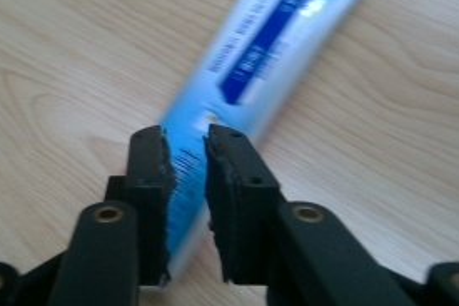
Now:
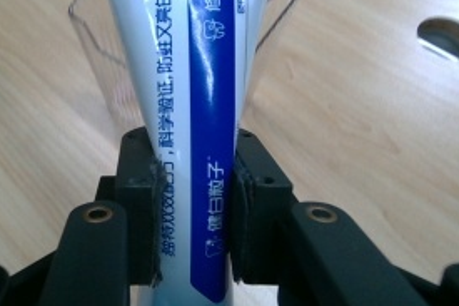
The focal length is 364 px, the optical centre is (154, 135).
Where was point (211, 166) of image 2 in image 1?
moved
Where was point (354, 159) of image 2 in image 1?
out of view
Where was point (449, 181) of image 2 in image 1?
out of view
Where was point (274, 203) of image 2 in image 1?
on the gripper
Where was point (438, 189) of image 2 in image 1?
out of view
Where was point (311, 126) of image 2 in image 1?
out of view
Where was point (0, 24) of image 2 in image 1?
out of view
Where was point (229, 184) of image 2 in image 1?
on the gripper
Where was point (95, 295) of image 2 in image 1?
on the gripper
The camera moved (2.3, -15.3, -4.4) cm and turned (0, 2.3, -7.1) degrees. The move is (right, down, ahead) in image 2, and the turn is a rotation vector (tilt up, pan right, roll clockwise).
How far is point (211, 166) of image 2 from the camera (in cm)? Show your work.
In image 1: it moved, so can't triangulate
Depth ≈ 7.8 cm
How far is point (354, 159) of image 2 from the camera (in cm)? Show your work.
In image 1: out of view, so can't triangulate
Depth ≈ 27.6 cm
